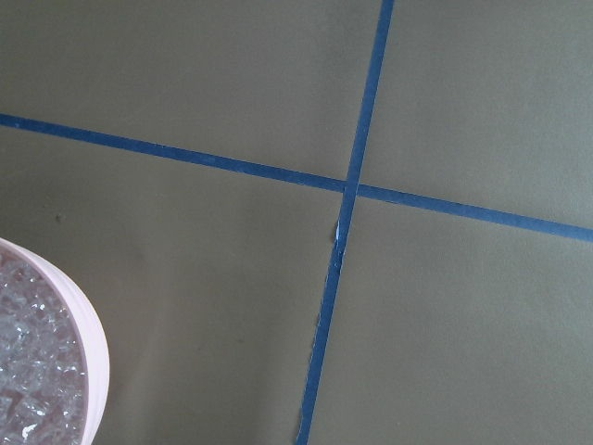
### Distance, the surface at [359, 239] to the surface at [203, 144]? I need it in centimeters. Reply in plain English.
Best guess: 15.4 cm.

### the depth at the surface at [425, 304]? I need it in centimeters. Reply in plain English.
Close to 34.5 cm.

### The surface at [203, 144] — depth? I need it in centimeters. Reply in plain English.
Looks like 36.3 cm.

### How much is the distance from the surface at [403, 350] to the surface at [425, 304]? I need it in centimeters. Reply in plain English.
Somewhere around 4.1 cm.

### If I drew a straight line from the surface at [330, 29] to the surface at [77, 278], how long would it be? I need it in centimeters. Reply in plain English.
They're about 30.0 cm apart.

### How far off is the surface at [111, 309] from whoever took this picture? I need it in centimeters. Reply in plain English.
34.9 cm from the camera.

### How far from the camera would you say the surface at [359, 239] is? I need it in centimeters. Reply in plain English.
35.2 cm or so.

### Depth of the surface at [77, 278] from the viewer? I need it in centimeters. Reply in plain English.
The surface at [77, 278] sits about 35.2 cm away.

